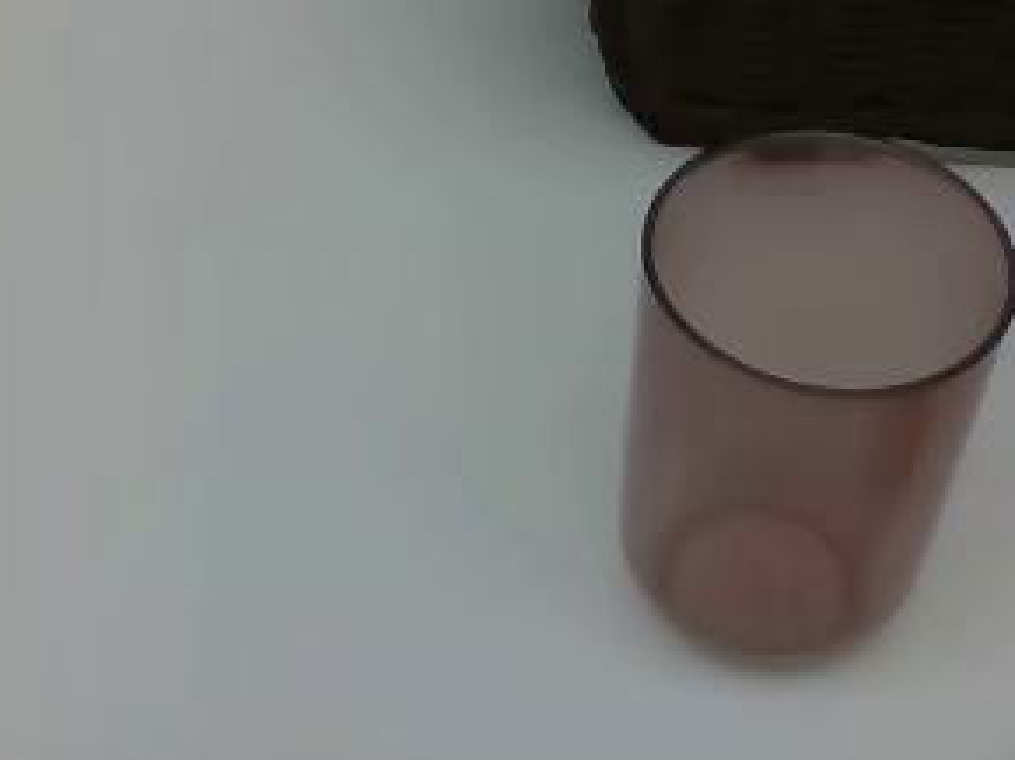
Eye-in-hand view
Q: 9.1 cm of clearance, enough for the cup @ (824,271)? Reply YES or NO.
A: YES
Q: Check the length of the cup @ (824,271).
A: It's 4.2 in long.
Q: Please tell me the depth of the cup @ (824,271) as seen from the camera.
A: I'd say 17.1 in.
